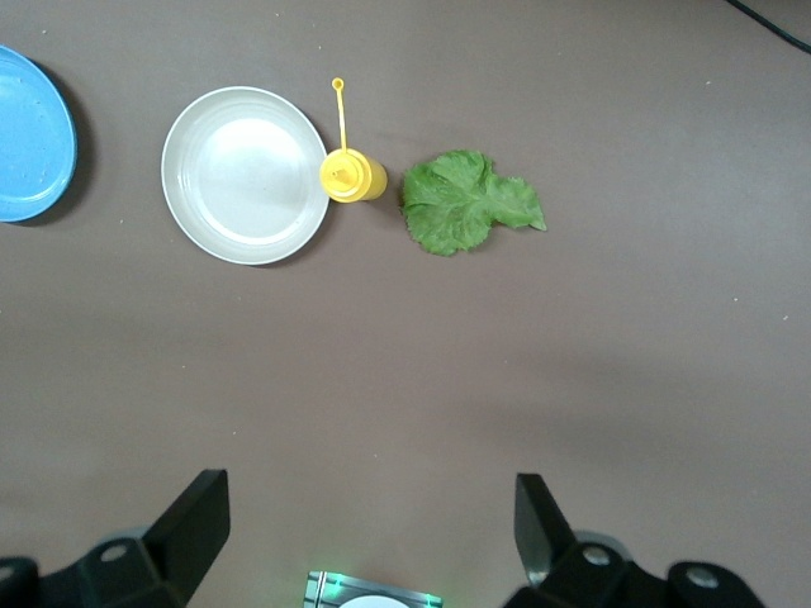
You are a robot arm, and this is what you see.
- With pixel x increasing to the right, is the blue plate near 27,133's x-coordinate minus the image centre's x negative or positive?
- Negative.
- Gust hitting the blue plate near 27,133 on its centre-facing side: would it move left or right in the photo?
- Left.
